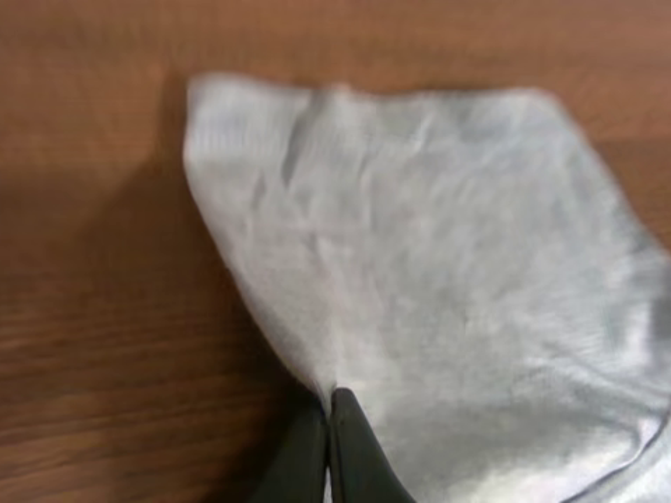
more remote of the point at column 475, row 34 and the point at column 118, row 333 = point at column 475, row 34
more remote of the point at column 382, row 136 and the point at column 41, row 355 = point at column 382, row 136
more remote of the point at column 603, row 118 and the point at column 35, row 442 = point at column 603, row 118
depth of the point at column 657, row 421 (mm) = 173
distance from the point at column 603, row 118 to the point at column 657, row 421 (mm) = 132
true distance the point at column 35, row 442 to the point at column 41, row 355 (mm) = 24
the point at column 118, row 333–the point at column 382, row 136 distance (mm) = 113
